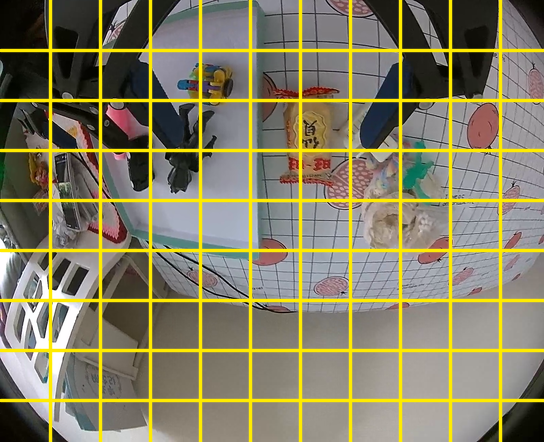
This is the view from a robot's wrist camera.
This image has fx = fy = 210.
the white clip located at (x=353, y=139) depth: 17 cm
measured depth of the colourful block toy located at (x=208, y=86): 14 cm
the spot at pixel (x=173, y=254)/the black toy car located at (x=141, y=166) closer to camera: The black toy car located at (x=141, y=166)
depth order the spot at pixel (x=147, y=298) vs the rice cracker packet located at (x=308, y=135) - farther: The spot at pixel (x=147, y=298)
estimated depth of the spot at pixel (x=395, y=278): 32 cm
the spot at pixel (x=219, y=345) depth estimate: 44 cm
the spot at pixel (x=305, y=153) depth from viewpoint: 18 cm
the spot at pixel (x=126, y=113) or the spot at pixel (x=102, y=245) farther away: The spot at pixel (x=102, y=245)
